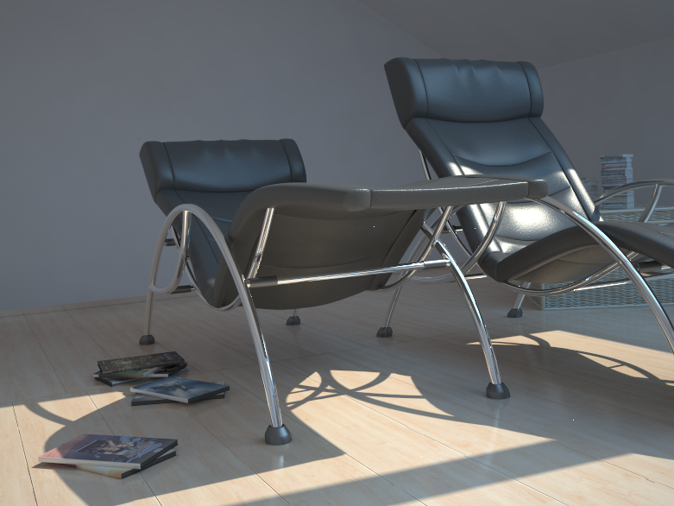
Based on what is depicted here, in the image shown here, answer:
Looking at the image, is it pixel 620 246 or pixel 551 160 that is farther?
pixel 551 160

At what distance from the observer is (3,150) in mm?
4773

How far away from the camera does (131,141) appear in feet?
16.8

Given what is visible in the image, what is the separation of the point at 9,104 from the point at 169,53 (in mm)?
1086

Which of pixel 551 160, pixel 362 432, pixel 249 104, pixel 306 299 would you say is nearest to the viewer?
pixel 362 432

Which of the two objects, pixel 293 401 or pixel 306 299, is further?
pixel 306 299

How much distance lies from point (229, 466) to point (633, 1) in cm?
375

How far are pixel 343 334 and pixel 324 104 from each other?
2.54 m

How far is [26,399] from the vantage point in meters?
2.75

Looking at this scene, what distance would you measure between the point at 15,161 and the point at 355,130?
2.41m

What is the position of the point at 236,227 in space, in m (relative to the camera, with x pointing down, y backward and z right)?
(-0.08, -2.40, -0.31)

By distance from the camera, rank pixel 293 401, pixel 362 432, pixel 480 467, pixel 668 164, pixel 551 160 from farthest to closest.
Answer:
pixel 668 164 > pixel 551 160 > pixel 293 401 > pixel 362 432 > pixel 480 467

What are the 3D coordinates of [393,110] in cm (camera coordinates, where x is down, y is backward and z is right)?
(-111, -597, 44)

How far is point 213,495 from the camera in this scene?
178 cm

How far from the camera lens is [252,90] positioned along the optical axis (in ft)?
17.9

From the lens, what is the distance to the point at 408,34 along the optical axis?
5982 millimetres

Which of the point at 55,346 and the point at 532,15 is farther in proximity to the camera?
the point at 532,15

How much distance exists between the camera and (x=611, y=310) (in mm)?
3928

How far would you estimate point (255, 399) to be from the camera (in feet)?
8.48

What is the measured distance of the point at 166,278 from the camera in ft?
17.3

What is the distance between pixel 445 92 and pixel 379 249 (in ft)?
3.10

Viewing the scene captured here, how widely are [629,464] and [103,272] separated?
396 cm

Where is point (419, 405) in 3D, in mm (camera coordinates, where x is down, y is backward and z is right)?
(481, -2412, 262)
